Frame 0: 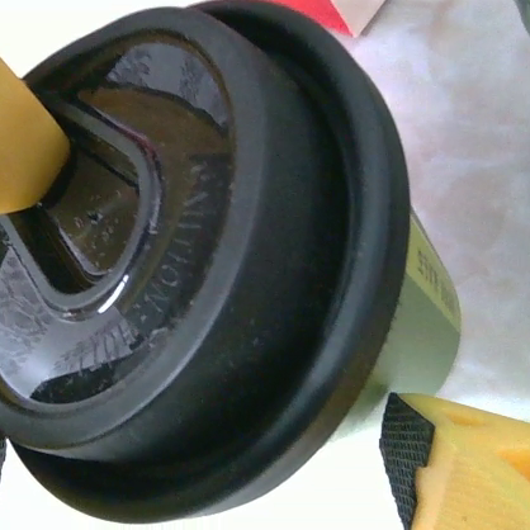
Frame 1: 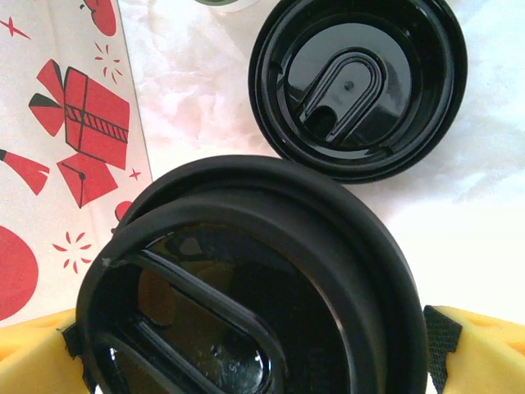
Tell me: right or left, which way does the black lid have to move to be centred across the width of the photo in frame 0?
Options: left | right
right
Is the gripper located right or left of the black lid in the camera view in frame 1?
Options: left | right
left
